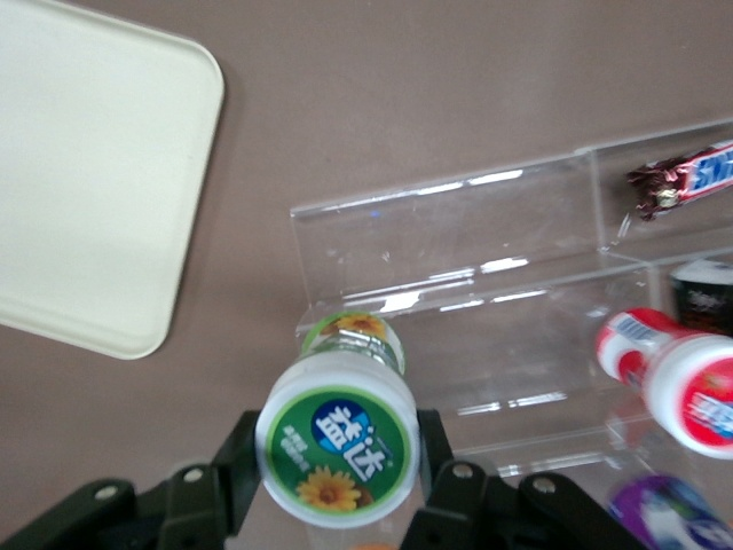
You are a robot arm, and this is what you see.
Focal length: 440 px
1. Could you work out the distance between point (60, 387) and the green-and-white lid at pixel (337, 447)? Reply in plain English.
Around 37.1 cm.
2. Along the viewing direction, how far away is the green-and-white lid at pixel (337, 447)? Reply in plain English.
13.5 cm.
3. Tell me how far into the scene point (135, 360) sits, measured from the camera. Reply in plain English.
It's roughly 38.3 cm from the lens.
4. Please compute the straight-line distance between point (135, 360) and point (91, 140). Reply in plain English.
Close to 18.8 cm.
